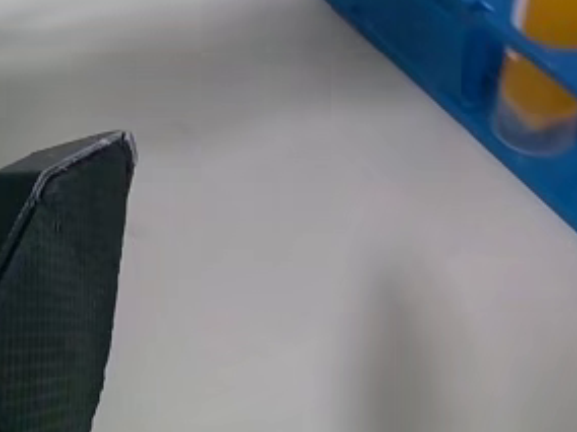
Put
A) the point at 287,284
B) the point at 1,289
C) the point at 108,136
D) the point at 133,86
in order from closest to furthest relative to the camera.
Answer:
1. the point at 1,289
2. the point at 108,136
3. the point at 287,284
4. the point at 133,86

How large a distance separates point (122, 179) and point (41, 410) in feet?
0.113

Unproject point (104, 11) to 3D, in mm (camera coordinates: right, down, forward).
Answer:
(-71, -79, 307)

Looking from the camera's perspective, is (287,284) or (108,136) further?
(287,284)

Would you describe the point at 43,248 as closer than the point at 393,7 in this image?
Yes

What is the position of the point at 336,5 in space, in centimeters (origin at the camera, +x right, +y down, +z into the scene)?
(1.8, -8.2, 30.5)

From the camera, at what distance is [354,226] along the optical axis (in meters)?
0.231

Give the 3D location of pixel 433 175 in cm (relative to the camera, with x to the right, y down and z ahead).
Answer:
(4.5, -1.3, 24.6)

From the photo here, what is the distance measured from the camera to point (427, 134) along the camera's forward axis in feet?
0.849

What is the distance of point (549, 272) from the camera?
22.0 cm

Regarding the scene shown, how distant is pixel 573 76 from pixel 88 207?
0.537ft

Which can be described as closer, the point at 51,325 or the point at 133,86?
the point at 51,325

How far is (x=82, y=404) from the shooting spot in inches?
3.27

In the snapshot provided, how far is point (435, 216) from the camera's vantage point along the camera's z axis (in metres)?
0.234

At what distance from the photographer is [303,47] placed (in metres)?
0.291

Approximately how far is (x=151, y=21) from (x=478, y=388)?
0.608ft

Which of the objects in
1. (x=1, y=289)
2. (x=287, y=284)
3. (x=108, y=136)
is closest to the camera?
(x=1, y=289)

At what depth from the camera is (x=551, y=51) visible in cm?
22.0

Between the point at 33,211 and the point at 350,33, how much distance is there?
0.776ft

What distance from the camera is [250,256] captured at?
0.223 metres

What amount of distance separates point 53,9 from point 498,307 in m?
0.203

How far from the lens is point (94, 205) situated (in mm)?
90

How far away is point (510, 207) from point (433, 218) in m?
0.024
